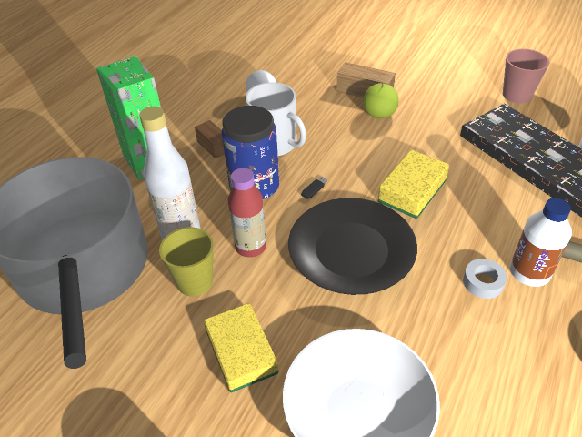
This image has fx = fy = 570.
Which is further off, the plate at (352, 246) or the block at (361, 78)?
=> The block
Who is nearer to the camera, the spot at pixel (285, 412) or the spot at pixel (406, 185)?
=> The spot at pixel (285, 412)
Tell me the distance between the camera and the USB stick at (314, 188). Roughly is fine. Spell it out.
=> Nine hundred thirty-four millimetres
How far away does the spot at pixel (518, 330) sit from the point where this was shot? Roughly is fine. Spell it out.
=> Seven hundred forty-seven millimetres
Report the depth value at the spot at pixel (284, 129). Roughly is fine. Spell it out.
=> Nine hundred seventy millimetres
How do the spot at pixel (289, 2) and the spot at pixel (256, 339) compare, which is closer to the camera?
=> The spot at pixel (256, 339)
